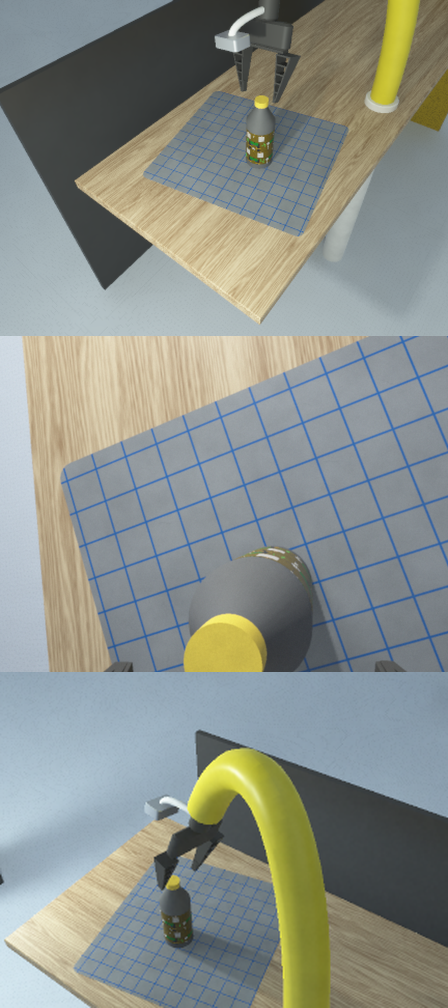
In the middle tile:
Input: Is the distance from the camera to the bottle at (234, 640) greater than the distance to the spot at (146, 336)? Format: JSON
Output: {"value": false}
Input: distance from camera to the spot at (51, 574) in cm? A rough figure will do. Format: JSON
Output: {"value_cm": 36}
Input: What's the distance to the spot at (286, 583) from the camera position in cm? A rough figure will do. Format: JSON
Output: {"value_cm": 18}
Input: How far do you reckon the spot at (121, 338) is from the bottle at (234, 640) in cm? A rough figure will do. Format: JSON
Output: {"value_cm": 33}
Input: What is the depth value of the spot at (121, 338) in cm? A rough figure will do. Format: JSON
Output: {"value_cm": 36}
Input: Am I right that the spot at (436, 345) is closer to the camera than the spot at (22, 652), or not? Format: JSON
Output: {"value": true}
